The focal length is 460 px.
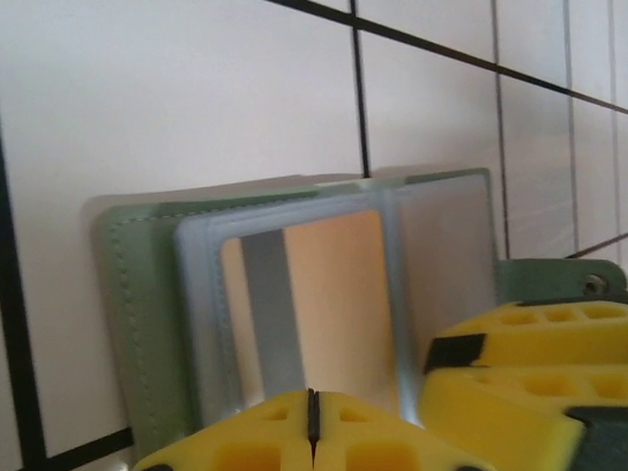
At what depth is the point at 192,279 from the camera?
0.314ft

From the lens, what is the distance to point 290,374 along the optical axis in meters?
0.11

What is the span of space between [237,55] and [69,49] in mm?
39

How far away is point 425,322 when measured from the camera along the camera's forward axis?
15.3 cm

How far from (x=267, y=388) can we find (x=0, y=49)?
0.282 feet

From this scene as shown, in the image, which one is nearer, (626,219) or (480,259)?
(480,259)

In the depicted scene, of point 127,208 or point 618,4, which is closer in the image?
point 127,208

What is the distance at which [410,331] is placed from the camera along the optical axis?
14.6cm

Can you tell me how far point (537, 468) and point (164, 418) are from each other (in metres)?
0.08

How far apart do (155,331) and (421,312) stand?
8.9 cm

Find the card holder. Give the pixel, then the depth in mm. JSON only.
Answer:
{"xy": [136, 316], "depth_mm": 93}

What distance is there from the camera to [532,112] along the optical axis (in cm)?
23.9

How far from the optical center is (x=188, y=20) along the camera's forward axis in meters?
0.10

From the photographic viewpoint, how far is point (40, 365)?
0.08 m

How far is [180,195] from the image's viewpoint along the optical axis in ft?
0.33

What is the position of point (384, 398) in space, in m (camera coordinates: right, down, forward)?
(0.021, 0.049, 0.137)

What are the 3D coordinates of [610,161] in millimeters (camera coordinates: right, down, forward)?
(220, -55, 341)

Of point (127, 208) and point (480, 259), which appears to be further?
point (480, 259)
